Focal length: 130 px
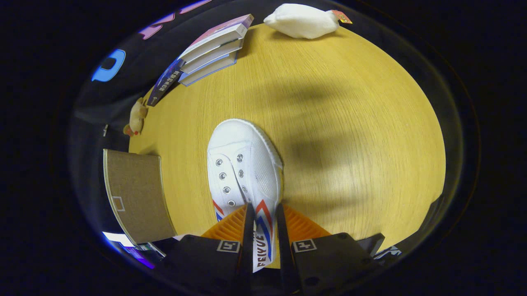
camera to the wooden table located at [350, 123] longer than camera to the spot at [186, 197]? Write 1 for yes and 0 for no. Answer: 0
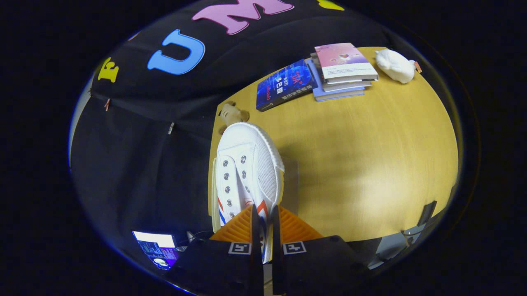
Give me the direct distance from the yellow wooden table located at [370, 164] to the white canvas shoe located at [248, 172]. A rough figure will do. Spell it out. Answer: Three hundred seven millimetres.
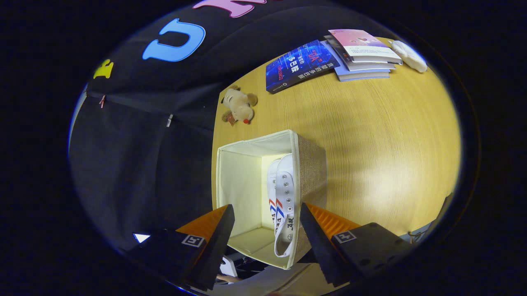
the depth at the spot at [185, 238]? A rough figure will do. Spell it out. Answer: Sixty-one millimetres.
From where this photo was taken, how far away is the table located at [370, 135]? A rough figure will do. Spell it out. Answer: Two hundred forty-two millimetres.
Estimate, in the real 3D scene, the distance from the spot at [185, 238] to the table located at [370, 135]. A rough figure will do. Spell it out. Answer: Three hundred sixty-two millimetres.
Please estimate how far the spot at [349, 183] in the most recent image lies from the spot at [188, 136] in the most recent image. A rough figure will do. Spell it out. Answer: One thousand sixty-six millimetres.
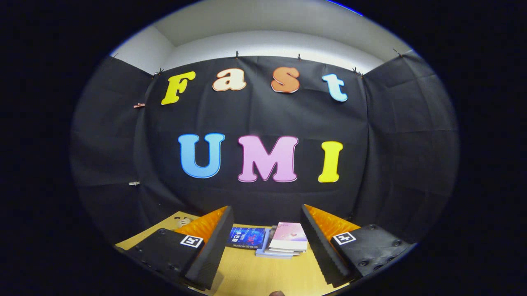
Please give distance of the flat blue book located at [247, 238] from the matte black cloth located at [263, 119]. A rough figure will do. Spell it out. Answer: Seven hundred sixty-seven millimetres.
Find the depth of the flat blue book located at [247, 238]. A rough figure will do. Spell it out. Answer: Five hundred seventeen millimetres.
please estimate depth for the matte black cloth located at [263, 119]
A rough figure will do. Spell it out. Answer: Eight hundred eleven millimetres.
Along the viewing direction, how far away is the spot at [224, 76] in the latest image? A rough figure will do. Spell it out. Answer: Eight hundred twenty millimetres.
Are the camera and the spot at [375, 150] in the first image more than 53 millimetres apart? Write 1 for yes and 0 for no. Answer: 1
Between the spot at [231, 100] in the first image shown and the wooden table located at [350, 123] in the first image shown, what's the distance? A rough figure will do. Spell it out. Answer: One hundred eighty-six millimetres.
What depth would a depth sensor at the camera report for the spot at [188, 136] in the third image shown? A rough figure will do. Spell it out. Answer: Nine hundred twenty-three millimetres.
